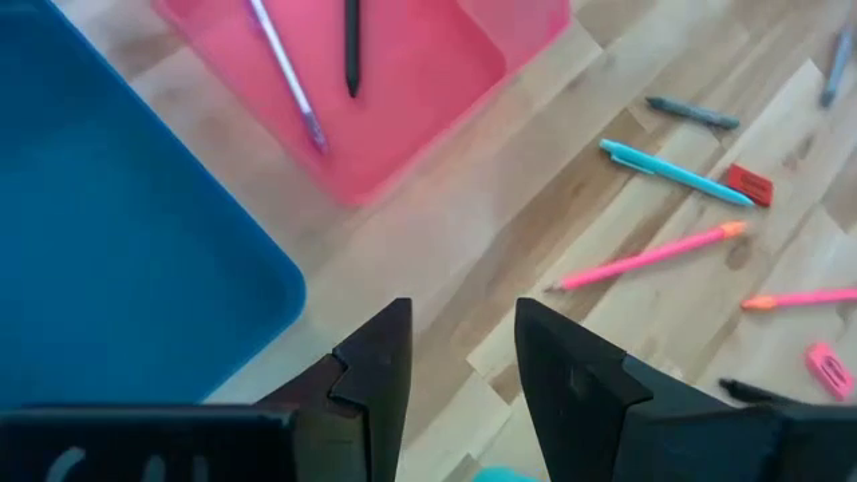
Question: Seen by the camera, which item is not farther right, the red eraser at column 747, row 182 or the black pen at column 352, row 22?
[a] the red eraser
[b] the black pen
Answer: [b]

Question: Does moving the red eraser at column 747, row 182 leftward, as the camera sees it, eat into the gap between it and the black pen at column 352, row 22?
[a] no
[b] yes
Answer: [b]

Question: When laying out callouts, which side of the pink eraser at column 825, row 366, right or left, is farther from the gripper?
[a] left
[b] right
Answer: [b]

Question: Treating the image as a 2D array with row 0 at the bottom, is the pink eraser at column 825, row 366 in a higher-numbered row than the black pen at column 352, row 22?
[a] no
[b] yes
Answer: [a]

